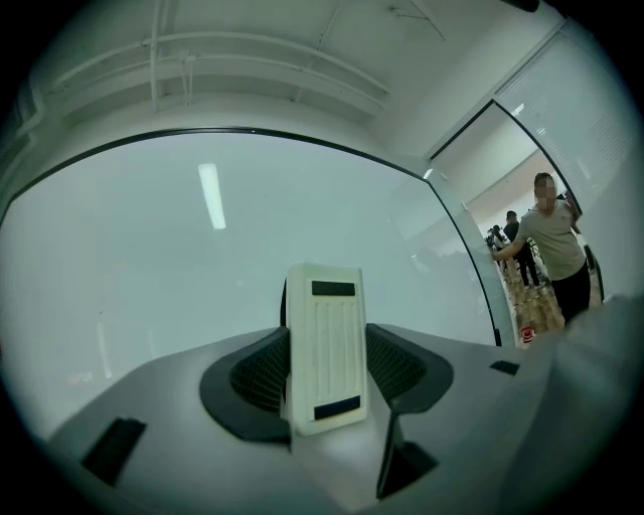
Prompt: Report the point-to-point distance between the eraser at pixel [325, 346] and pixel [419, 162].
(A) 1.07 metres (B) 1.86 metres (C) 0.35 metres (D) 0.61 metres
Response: (B)

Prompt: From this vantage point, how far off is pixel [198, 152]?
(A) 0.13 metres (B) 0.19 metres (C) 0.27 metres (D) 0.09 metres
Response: (A)

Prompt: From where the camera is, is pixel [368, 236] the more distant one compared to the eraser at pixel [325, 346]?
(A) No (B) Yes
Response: (B)

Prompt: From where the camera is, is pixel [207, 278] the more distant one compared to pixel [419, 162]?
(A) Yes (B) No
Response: (B)

